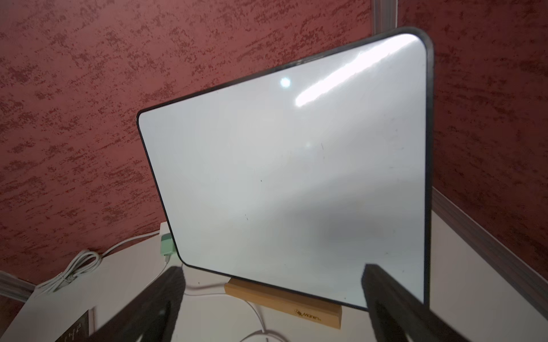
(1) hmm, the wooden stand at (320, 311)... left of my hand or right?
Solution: I'd say right.
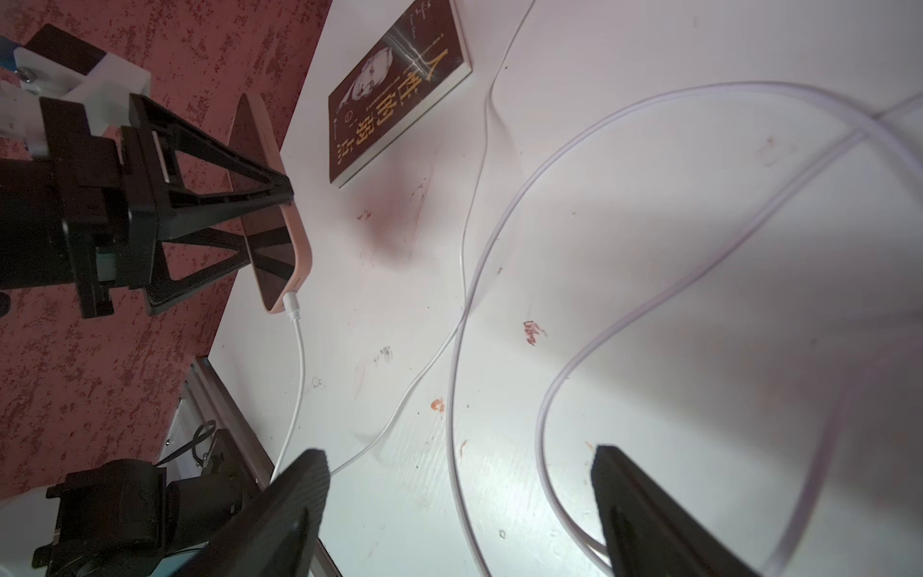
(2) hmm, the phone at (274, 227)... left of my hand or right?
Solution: I'd say left.
